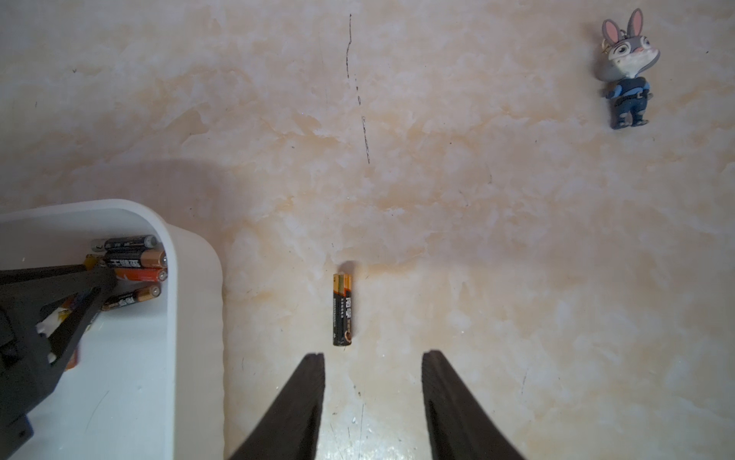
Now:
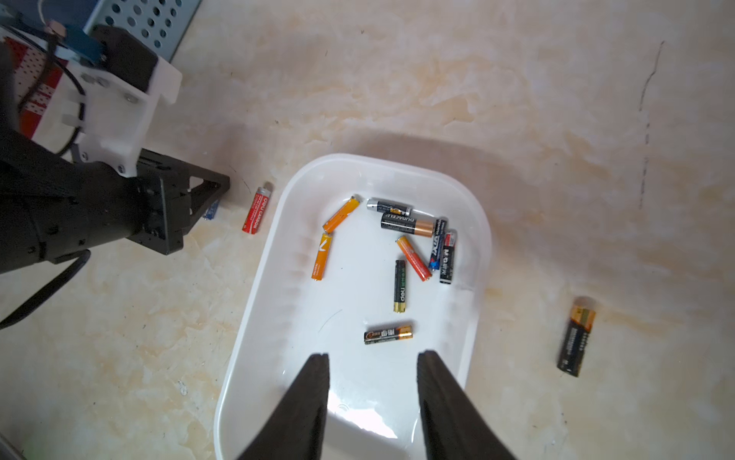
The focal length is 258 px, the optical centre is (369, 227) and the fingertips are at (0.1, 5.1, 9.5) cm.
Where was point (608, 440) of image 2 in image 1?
[397, 389]
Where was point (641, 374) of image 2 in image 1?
[406, 312]
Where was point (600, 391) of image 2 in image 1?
[379, 346]
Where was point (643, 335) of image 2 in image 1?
[399, 276]
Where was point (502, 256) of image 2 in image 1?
[266, 254]
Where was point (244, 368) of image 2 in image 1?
out of view
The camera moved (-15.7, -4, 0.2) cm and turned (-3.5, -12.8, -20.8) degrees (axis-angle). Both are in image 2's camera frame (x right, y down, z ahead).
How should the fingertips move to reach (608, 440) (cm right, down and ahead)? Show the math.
Match in image 1: (397, 389)
Lens distortion: small
Corrected for the turn = (397, 389) rotated by (3.5, 12.8, 20.8) degrees = (397, 381)
Shift in x = 397 - 608 = -211 px
Pixels from centre = 397 - 369 = 28 px
Depth = (focal length · move right - pixels from centre · move ahead) / shift = (258 · (-15.7) - 28 · 0.2) / (-211) = (-4050.6 - 5.6) / (-211) = -4056.2 / (-211) = 19.2 cm
Right of the camera ≈ 17.9 cm
Down from the camera ≈ 14.9 cm
From the fingertips = (right, down, depth) - fingertips = (17.9, 14.9, 19.2) - (0.1, 5.1, 9.5) = (17.8, 9.8, 9.7) cm
Would the fingertips close on that exact spot? no
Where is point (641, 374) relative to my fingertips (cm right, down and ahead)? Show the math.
Match in image 1: (406, 312)
Lens distortion: small
Corrected for the turn = (406, 312) rotated by (3.5, 12.8, 20.8) degrees = (434, 317)
Shift in x = 434 - 641 = -207 px
Pixels from centre = 434 - 369 = 65 px
Depth = (focal length · move right - pixels from centre · move ahead) / shift = (258 · (-15.7) - 65 · 0.2) / (-207) = (-4050.6 - 13) / (-207) = -4063.6 / (-207) = 19.6 cm
Right of the camera ≈ 20.8 cm
Down from the camera ≈ 10.5 cm
From the fingertips = (right, down, depth) - fingertips = (20.8, 10.5, 19.6) - (0.1, 5.1, 9.5) = (20.7, 5.4, 10.1) cm
Would the fingertips close on that exact spot? no
